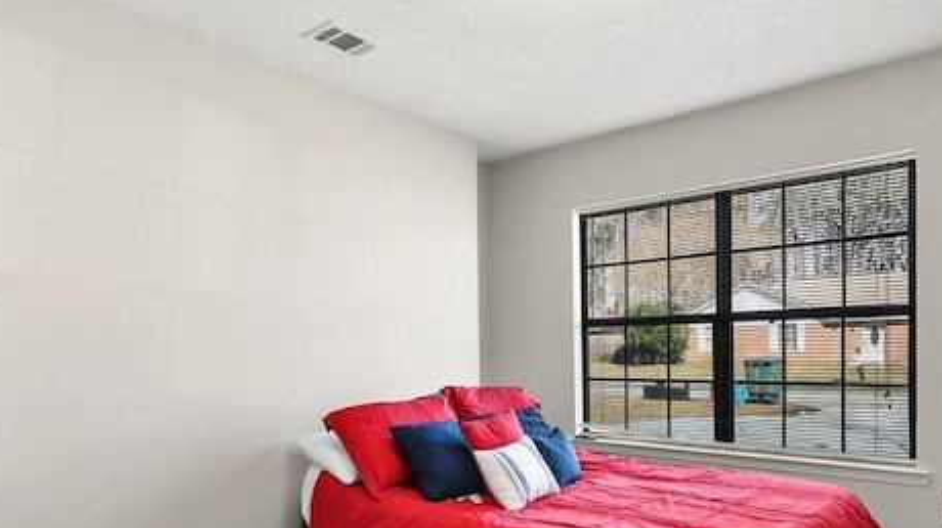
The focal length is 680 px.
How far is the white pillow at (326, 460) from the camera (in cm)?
311.5
